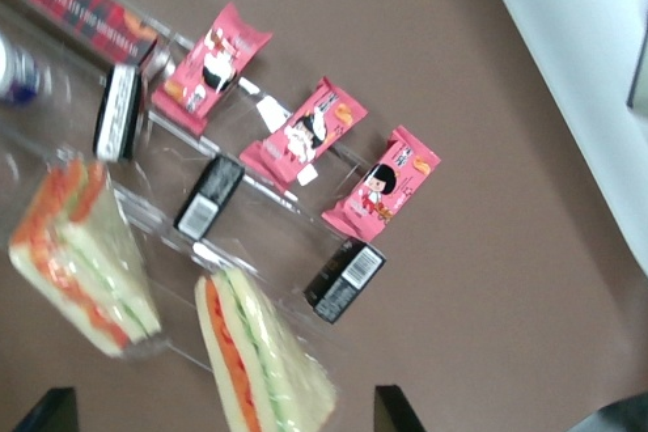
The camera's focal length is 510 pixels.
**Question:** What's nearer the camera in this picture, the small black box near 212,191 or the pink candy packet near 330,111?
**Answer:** small black box

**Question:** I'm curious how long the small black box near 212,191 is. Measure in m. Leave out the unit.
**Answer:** 0.069

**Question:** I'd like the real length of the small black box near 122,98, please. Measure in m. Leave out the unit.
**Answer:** 0.074

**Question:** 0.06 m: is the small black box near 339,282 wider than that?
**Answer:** no

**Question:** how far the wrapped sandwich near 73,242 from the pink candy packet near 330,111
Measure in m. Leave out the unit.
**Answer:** 0.287

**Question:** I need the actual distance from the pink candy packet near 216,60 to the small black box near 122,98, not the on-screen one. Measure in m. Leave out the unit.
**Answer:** 0.117

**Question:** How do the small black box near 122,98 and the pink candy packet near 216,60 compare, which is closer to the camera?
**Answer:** small black box

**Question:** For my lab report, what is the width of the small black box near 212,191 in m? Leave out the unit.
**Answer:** 0.028

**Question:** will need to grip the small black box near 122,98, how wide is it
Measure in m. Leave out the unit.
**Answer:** 0.029

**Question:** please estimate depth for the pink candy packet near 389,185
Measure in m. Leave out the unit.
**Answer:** 0.500

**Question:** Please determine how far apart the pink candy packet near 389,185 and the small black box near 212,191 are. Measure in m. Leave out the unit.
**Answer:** 0.191

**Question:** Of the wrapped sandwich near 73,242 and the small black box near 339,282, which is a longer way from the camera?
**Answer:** small black box

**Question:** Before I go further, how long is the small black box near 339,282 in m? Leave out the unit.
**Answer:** 0.070

